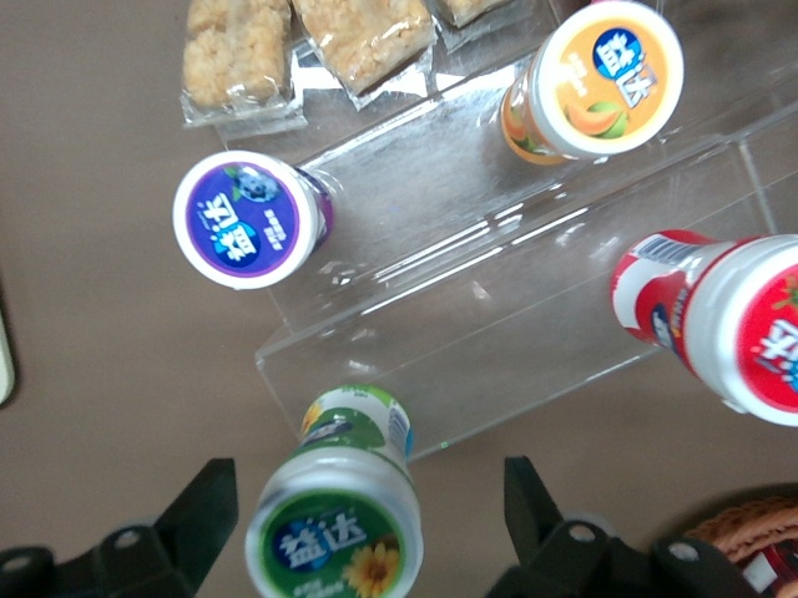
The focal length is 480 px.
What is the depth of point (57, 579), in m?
0.094
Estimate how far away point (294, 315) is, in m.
0.369
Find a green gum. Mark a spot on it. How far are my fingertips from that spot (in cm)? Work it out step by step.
Where the fingertips would meet: at (374, 464), depth ≈ 15.5 cm
Green gum: at (334, 523), depth ≈ 14.4 cm
Forward = object depth - fingertip depth = 14.4 - 15.5 = -1.1 cm
Right of the fingertips ≈ -1.1 cm
Down from the fingertips ≈ 1.4 cm
Distance = √(forward² + right² + down²) = √((-1.1)² + (-1.1)² + 1.4²) = 2.1 cm
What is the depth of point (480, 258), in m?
0.216
